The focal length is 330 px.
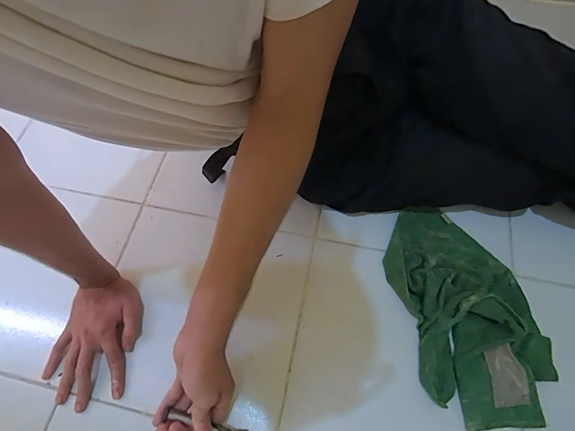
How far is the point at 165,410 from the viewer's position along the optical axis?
37.8cm

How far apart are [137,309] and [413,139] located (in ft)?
1.49

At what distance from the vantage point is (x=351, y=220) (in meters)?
0.55

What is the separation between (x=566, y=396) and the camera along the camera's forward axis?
1.963 ft

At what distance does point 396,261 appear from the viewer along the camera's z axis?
0.50 metres

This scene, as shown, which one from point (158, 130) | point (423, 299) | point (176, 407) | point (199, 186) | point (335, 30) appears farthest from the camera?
point (199, 186)

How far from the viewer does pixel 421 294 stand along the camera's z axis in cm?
47.2

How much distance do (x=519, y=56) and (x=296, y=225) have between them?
35.0cm

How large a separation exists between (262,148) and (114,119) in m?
0.13

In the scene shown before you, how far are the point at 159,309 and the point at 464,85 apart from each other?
507mm

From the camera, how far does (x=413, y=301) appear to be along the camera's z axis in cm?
47.7

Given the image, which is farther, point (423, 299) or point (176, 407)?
point (423, 299)

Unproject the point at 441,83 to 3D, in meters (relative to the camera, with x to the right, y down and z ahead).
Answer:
(0.185, -0.159, 0.423)

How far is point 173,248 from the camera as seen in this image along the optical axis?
1.754ft

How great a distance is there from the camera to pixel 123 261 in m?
0.51

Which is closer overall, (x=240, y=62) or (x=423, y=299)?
(x=240, y=62)

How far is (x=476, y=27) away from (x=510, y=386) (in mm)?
428

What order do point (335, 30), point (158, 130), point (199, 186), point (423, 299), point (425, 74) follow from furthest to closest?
point (199, 186), point (423, 299), point (425, 74), point (158, 130), point (335, 30)

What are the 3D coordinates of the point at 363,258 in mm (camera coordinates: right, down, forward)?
(116, 69, 522)

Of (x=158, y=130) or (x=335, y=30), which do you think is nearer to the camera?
(x=335, y=30)

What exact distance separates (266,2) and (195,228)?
385 millimetres

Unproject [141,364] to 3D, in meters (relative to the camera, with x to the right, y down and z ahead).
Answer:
(-0.207, 0.210, 0.451)

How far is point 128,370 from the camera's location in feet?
1.45
